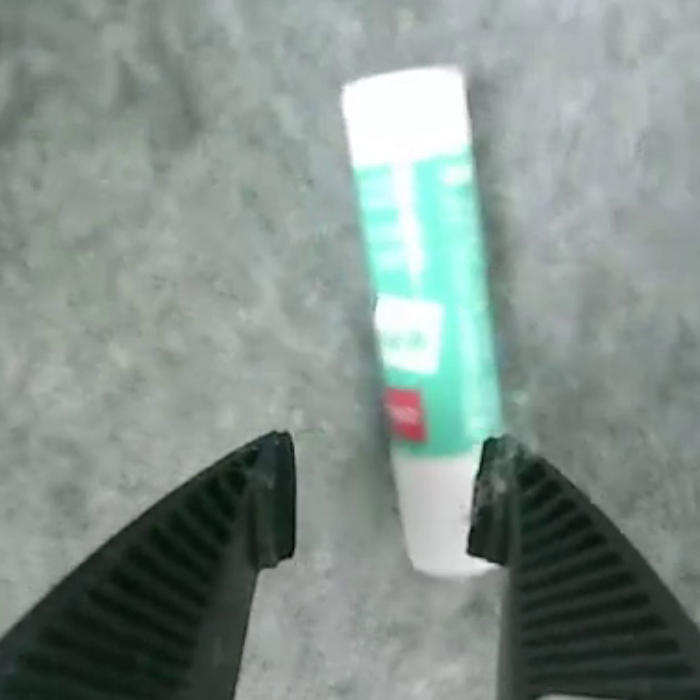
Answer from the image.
**Looking at the picture, what's the actual width of the green label (centimeters)?**
Approximately 1.9cm.

**How long would the green label be if I held it up to a ruler (centimeters)?**
Approximately 4.9cm.

**What's the distance between the glue stick at column 425, row 326 and the green label at column 432, row 280 (centimeters)?**
Approximately 0.8cm.

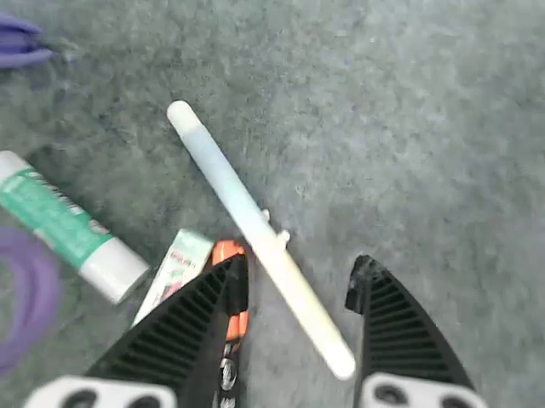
**Looking at the picture, what's the actual width of the pale pen (centimeters)?**
Approximately 1.2cm.

**How long would the pale pen be if I held it up to a ruler (centimeters)?**
Approximately 15.0cm.

**What's the distance between the pale pen at column 251, row 225 and the glue stick at column 60, row 229 (centimeters)?**
Approximately 8.1cm.

